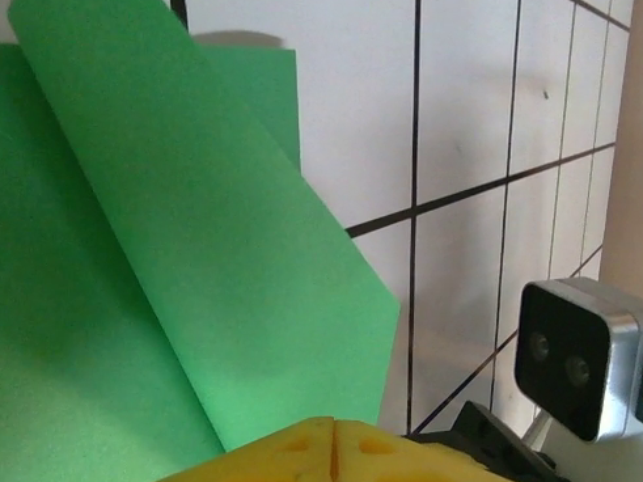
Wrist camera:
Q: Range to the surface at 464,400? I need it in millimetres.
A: 269 mm
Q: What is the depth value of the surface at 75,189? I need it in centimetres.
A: 9.5 cm
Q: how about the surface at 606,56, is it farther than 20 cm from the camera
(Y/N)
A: Y
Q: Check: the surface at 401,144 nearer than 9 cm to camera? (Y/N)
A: N
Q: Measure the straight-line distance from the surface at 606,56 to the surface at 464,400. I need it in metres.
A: 0.313 m
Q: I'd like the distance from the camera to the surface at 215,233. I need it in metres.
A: 0.100 m
